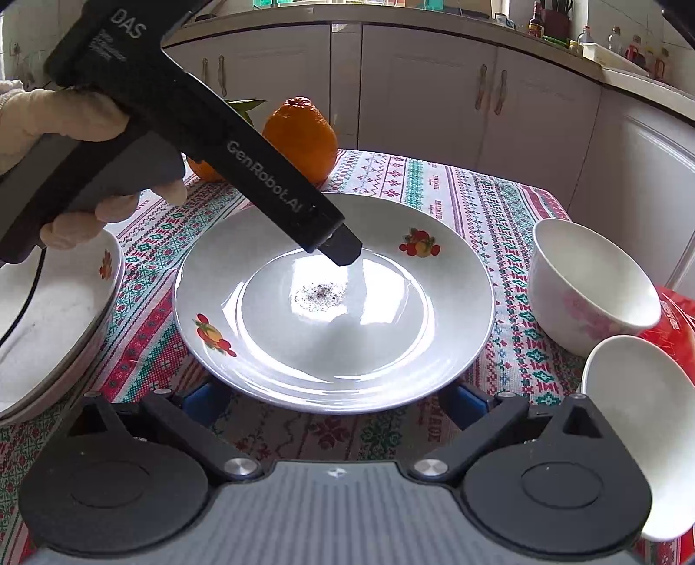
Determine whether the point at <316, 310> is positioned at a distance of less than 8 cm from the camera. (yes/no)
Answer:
no
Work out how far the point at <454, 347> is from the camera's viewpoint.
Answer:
15.3 cm
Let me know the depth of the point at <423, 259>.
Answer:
22.0 cm
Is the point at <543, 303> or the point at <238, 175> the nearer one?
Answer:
the point at <238, 175>
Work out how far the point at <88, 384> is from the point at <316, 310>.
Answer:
15.2 cm
